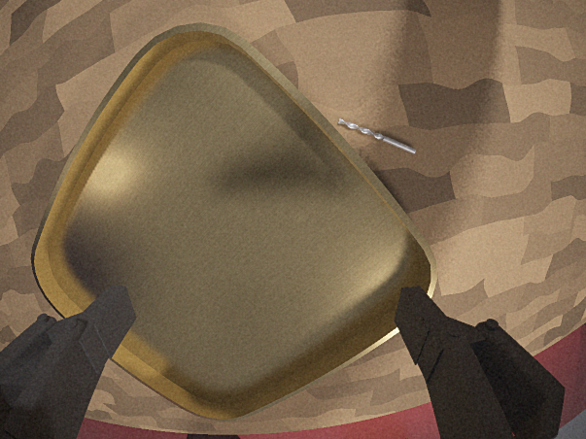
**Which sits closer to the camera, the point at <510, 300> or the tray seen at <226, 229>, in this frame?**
the tray seen at <226, 229>

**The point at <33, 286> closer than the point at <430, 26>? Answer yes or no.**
no

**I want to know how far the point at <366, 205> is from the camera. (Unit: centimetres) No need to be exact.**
roughly 18 cm

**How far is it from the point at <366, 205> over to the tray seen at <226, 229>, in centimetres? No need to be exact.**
roughly 10 cm

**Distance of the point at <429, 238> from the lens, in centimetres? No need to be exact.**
roughly 20 cm

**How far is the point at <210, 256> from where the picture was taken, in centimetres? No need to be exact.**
roughly 20 cm

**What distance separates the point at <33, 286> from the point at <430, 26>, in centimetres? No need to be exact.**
roughly 44 cm

